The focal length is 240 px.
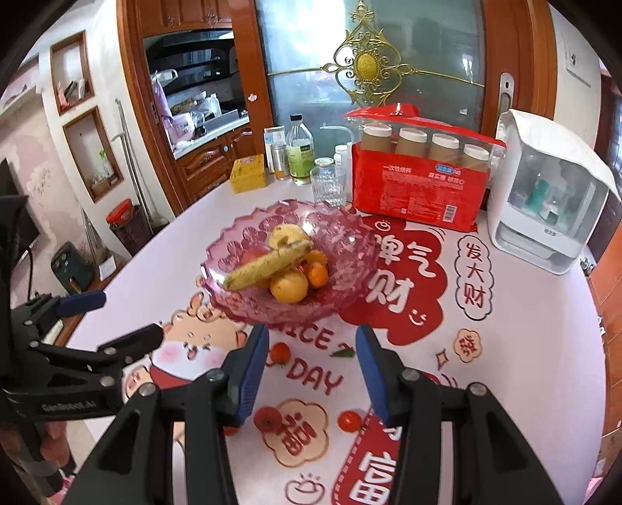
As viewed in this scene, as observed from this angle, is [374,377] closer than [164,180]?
Yes

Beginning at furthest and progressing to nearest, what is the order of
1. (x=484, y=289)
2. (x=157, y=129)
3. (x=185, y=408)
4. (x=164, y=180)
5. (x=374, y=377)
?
(x=164, y=180)
(x=157, y=129)
(x=484, y=289)
(x=374, y=377)
(x=185, y=408)

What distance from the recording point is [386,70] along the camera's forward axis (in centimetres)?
41.1

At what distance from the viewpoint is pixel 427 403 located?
2.36 inches

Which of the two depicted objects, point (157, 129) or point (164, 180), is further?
point (164, 180)

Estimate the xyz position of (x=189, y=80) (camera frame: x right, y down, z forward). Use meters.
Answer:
(-1.041, -1.579, 1.339)

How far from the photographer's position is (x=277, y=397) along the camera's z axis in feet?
0.890

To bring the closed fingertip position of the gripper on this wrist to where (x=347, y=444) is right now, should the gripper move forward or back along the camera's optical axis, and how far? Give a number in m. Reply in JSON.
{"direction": "forward", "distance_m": 0.093}

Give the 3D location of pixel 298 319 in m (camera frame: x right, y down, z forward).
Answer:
(-0.016, 0.061, 0.273)

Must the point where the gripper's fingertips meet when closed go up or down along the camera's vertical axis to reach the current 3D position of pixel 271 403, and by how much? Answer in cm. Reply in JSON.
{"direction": "down", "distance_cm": 13.9}

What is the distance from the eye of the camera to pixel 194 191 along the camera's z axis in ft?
4.508

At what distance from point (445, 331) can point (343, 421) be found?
0.199 metres

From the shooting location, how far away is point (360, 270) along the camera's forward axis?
13.20 inches

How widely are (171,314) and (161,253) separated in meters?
0.206

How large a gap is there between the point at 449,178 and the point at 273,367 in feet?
1.456

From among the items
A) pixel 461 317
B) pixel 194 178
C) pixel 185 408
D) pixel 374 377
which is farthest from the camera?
pixel 194 178

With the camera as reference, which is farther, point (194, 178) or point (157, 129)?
point (194, 178)

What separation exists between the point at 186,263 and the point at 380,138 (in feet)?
1.544

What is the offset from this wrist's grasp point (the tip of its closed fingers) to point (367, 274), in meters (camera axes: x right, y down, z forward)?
(0.073, -0.027, 0.179)

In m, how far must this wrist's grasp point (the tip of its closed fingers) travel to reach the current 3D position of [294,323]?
0.144

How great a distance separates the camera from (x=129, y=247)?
1.192 meters

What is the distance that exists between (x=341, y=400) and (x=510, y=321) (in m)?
0.312

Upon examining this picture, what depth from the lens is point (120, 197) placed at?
3.839ft

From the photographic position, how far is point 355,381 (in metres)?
0.277

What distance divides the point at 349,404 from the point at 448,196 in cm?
41.0

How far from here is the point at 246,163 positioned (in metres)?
0.697

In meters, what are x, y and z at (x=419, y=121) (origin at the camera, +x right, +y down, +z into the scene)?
(0.202, -0.274, 0.351)
